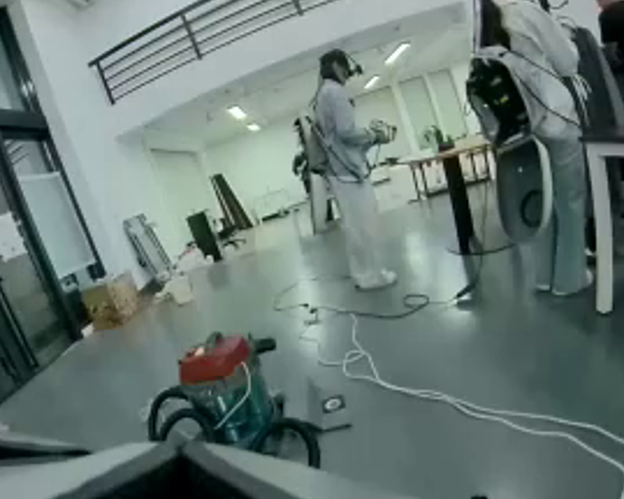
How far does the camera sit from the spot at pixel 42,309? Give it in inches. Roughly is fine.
107 inches
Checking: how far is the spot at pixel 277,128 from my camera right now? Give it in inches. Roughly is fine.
298 inches
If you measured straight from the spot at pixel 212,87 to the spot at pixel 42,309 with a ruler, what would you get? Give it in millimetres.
3720 millimetres
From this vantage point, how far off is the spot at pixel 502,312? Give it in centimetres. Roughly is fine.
180 centimetres
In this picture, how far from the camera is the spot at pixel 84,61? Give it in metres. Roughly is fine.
4.31 metres
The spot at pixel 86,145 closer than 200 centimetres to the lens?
no
